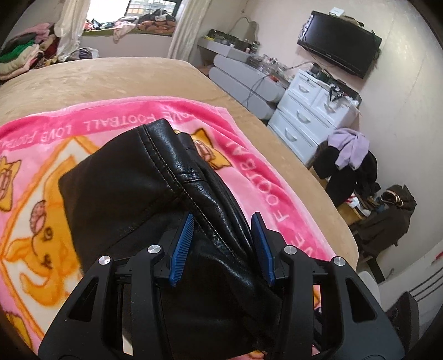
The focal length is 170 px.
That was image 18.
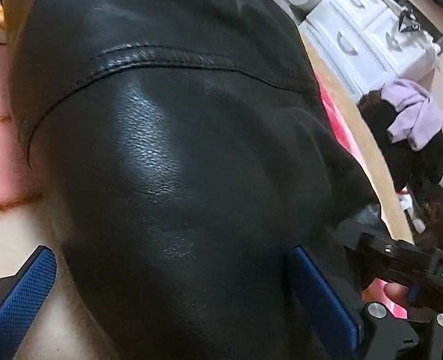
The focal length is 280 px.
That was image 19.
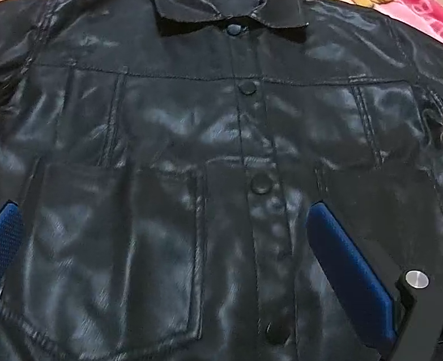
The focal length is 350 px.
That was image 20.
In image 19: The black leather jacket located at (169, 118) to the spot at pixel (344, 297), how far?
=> 81mm.
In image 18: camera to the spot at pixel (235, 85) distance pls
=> 1631mm.
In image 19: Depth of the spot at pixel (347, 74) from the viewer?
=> 1175mm.
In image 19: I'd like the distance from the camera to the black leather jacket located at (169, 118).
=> 85mm.
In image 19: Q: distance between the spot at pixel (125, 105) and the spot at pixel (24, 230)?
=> 92mm.
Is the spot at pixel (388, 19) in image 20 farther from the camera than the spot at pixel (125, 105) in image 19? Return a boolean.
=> True
